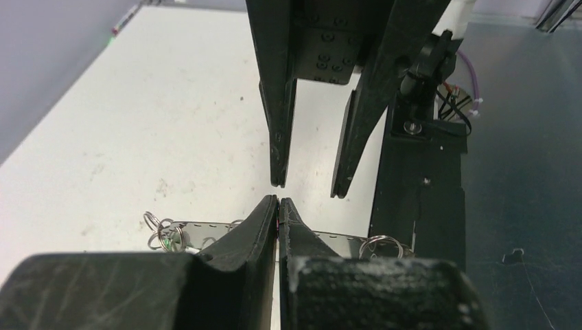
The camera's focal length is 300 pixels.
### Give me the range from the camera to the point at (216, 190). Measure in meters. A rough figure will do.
Depth: 0.50 meters.

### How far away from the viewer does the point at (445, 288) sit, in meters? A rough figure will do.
It's roughly 0.03 meters from the lens.

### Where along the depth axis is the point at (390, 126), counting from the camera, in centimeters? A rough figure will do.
It's roughly 53 centimeters from the lens.

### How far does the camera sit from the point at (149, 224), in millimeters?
It's about 480 millimeters away.

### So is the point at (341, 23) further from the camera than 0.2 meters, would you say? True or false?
false

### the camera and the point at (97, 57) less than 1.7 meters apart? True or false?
true

